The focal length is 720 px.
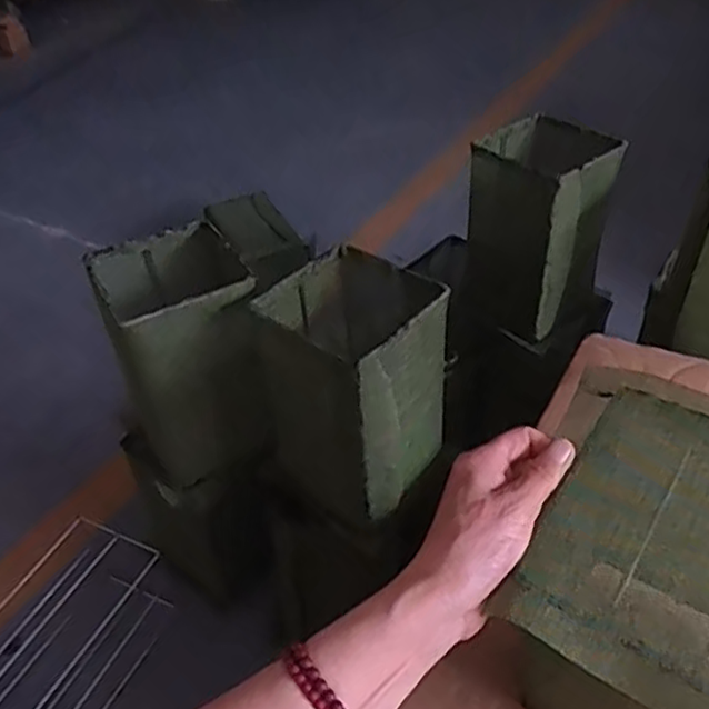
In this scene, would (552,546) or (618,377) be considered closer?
(552,546)

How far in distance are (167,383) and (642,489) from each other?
51.9 centimetres

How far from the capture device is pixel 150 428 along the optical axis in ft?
2.63

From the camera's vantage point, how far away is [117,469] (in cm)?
112.6

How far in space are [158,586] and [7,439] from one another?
67.2 cm

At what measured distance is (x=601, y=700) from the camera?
0.54m

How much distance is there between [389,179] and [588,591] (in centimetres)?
185.4

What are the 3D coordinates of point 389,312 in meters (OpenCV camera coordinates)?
(0.037, -0.044, 0.751)

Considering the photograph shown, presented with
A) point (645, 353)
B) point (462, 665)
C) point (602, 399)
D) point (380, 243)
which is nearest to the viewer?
point (602, 399)

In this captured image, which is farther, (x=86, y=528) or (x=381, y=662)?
(x=86, y=528)

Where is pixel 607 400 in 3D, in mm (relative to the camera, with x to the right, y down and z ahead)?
(151, 28, 427)

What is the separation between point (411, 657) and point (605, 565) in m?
0.11

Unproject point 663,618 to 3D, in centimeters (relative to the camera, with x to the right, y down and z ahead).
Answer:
(15.0, 12.8, 34.6)

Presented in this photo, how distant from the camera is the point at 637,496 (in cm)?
38.7

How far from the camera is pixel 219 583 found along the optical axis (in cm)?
99.6

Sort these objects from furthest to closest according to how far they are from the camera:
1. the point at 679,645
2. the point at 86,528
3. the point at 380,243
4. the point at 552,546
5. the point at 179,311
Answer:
the point at 380,243 > the point at 86,528 > the point at 179,311 > the point at 552,546 > the point at 679,645

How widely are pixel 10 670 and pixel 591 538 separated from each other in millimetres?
808

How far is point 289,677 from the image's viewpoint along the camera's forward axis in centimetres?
34.5

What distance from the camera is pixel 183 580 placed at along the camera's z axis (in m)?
0.96

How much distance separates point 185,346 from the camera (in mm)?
730

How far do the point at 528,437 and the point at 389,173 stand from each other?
1.78 m

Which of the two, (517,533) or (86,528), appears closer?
(517,533)

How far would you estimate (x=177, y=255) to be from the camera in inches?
31.99
